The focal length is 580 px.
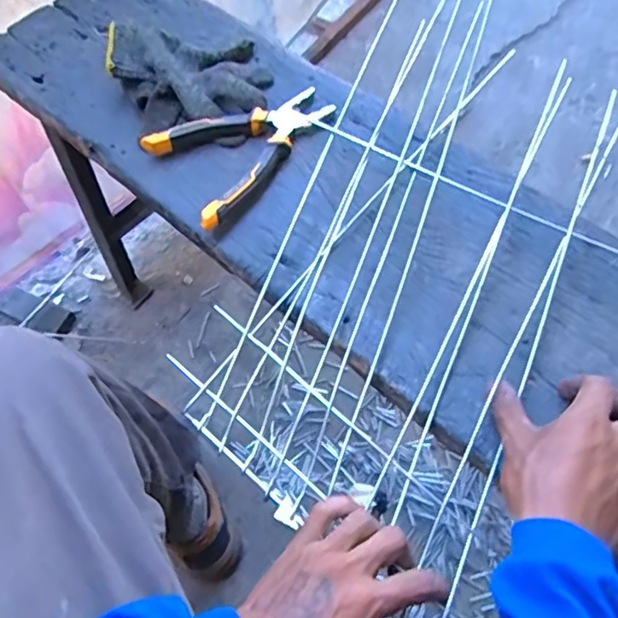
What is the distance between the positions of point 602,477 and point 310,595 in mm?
198

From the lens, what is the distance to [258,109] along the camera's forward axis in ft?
1.971

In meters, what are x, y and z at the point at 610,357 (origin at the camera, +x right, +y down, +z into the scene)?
(0.247, 0.039, 0.478)

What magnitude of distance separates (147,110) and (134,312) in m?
0.457

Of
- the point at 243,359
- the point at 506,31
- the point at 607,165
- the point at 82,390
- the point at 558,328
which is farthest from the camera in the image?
the point at 506,31

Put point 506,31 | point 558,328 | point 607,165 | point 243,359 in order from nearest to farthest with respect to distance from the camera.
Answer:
1. point 558,328
2. point 243,359
3. point 607,165
4. point 506,31

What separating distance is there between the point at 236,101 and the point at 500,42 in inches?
33.02

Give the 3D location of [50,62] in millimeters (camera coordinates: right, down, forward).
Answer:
(-308, -293, 695)

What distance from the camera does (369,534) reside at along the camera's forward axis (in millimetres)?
412

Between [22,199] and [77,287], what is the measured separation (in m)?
0.175

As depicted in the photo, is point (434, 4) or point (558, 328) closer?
point (558, 328)

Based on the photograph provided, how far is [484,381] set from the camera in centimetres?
47.4

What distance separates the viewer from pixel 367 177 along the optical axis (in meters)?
0.578

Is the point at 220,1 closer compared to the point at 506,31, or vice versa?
the point at 220,1

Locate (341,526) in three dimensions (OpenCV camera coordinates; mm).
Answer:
(23, 156, 418)

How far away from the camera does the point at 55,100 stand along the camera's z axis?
664 mm

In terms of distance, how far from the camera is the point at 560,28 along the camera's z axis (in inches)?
48.57

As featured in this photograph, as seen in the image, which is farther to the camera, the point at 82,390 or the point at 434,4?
the point at 434,4

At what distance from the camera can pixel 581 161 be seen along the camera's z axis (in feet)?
3.449

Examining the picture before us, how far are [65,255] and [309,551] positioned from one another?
2.657 ft

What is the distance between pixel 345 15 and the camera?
1268 mm

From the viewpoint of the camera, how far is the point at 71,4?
2.462 ft

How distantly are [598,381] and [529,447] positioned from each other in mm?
77
